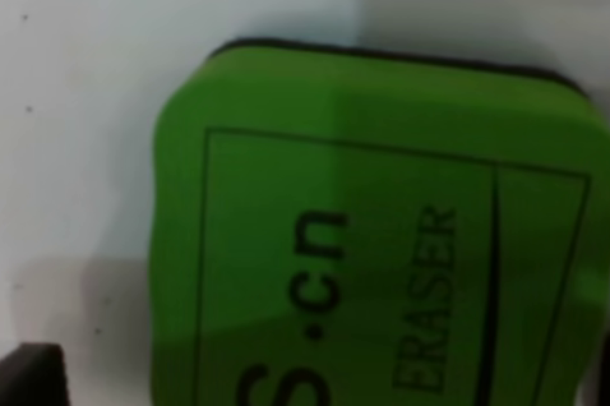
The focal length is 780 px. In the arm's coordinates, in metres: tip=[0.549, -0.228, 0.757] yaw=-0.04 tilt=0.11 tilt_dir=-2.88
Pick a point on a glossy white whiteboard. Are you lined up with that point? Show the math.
Glossy white whiteboard: pixel (68, 65)
Going straight down, the gripper lands at: (329, 373)
Offset right in the image ≈ -0.044 m
Offset up in the image ≈ 0.042 m
Image right, in the arm's axes = (cos(yaw), sin(yaw)) = (cos(-0.04), sin(-0.04)) = (0.999, -0.040)
Image up, in the arm's axes = (-sin(yaw), cos(yaw)) = (0.040, 0.999)
Move = offset right × image right + offset up × image up = -0.044 × (0.999, -0.040) + 0.042 × (0.040, 0.999) = (-0.042, 0.044) m
Target = tip + move = (0.549, -0.228) + (-0.042, 0.044) = (0.507, -0.184) m
Length of the move = √((-0.042)² + 0.044²) = 0.061 m
Lined up (within 0.02 m)? 0.061 ≥ 0.02, so no
